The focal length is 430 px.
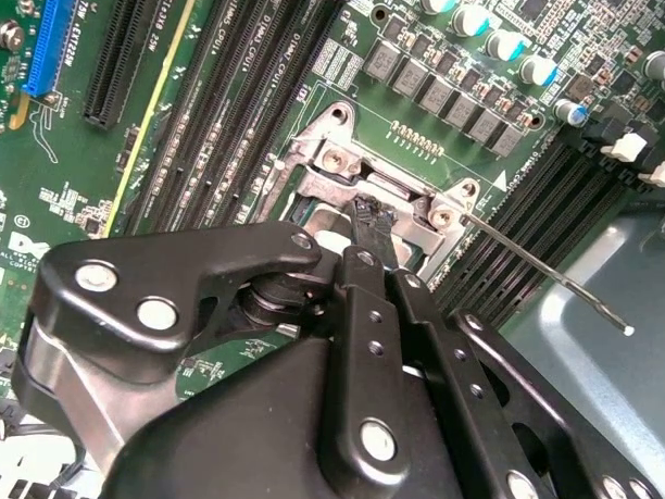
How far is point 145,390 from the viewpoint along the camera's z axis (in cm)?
6.8

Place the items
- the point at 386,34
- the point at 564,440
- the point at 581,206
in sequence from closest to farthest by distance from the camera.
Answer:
the point at 564,440, the point at 386,34, the point at 581,206

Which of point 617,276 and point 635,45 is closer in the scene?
point 635,45

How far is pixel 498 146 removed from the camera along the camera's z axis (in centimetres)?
14.6

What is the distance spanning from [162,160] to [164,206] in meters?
0.017

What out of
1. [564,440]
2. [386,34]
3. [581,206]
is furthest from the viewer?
[581,206]

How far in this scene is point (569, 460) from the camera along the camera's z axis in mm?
90

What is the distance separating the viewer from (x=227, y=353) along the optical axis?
0.626 ft

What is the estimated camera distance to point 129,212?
152mm

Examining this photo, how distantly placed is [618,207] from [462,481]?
14.5cm

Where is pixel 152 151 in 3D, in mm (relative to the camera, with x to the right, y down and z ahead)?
(-59, -32, 141)

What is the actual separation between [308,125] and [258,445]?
4.23 inches

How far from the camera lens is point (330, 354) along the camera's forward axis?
0.280ft

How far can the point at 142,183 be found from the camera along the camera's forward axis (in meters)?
0.146

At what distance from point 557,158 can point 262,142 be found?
4.11 inches

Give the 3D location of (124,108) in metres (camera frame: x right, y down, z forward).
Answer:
(-0.066, -0.045, 0.136)

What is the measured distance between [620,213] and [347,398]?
0.527 feet

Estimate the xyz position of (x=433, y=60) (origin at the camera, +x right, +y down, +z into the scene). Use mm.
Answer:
(32, -60, 136)

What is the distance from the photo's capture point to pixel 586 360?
164 mm

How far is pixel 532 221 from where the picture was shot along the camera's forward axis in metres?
0.166

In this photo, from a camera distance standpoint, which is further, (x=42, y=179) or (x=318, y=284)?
(x=42, y=179)

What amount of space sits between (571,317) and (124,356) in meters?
0.174

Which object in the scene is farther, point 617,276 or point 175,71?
point 617,276
